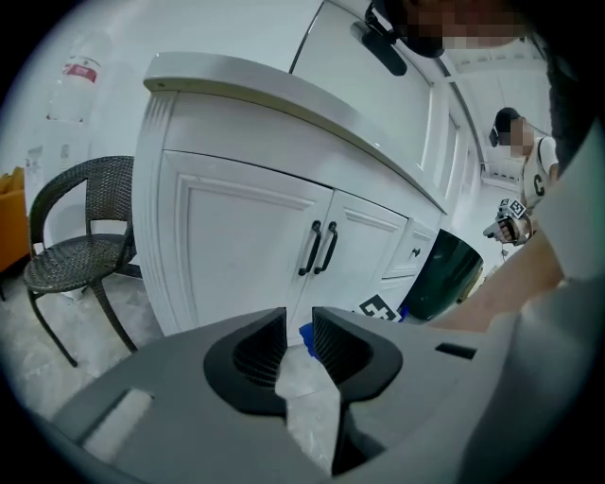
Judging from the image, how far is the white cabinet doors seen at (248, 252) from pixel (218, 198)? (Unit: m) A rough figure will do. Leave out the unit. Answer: 0.10
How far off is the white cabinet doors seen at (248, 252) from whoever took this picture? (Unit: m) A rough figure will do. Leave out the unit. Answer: 0.25
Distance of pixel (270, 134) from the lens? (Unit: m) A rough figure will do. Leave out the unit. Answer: 0.18
